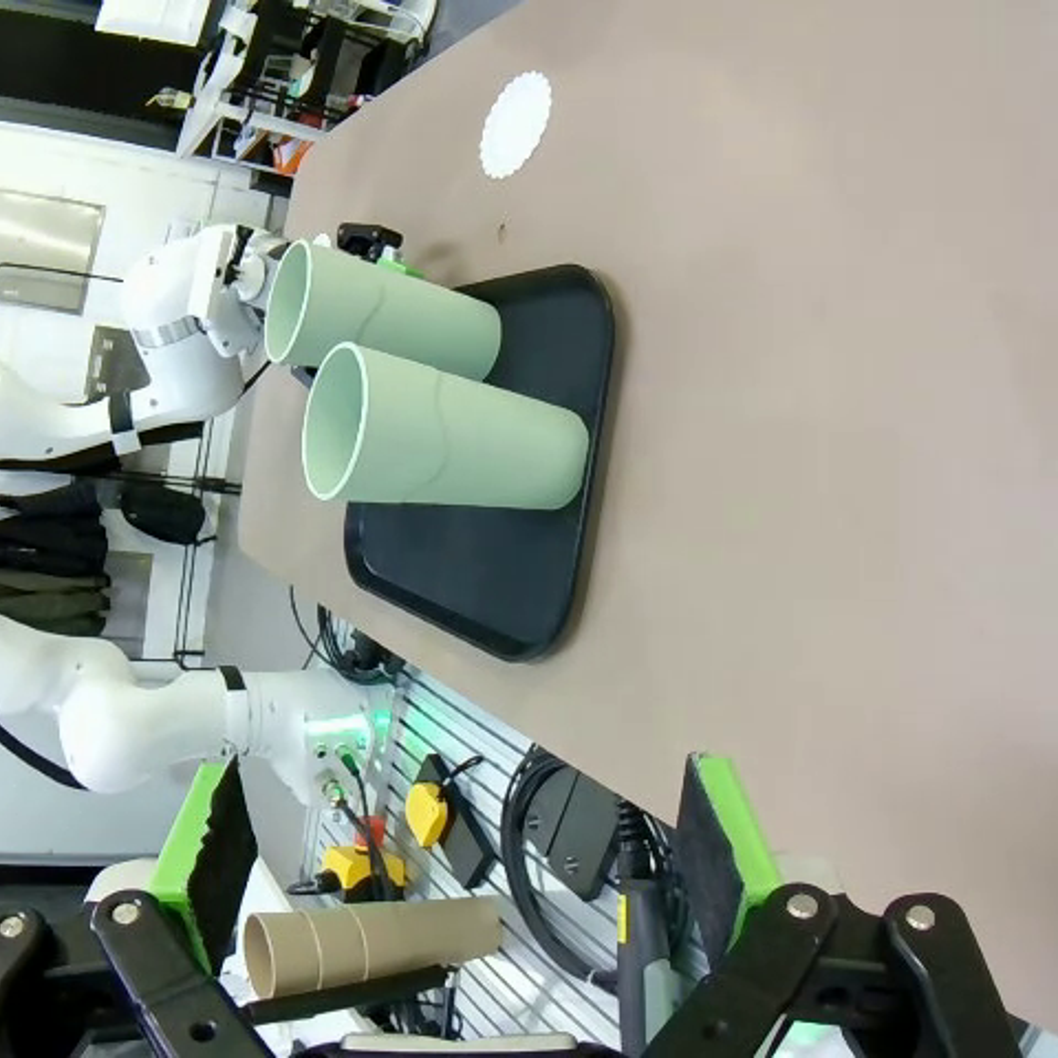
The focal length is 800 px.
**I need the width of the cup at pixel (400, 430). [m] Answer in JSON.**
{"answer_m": 0.072}

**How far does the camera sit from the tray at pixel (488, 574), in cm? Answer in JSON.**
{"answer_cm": 56.9}

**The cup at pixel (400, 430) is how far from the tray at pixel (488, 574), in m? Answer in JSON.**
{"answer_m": 0.189}

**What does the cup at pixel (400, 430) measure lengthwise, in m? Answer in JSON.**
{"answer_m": 0.170}

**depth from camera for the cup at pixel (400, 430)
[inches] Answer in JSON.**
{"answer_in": 15.9}

